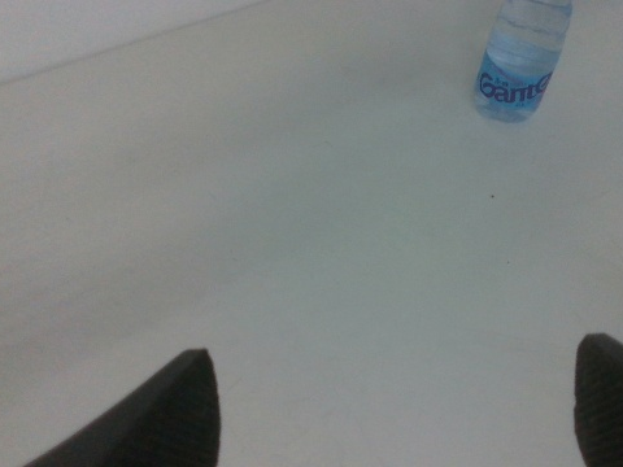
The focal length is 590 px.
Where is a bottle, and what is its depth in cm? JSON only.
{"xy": [519, 59], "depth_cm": 49.5}
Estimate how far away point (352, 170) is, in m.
0.514
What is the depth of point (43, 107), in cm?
53.0
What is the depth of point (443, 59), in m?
0.621
